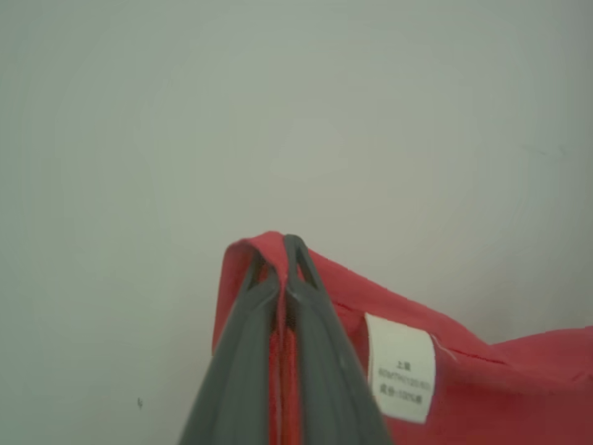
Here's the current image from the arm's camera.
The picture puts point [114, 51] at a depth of 0.175 m.
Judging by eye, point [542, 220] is 0.368 m from the camera.
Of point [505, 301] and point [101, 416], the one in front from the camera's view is point [101, 416].
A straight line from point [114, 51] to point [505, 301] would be 0.444 m long.
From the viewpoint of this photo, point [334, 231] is 0.257 m away.
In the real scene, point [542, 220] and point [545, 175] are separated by 0.052 m, point to point.
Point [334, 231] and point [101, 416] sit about 0.227 m from each other.
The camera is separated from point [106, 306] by 0.196 m.
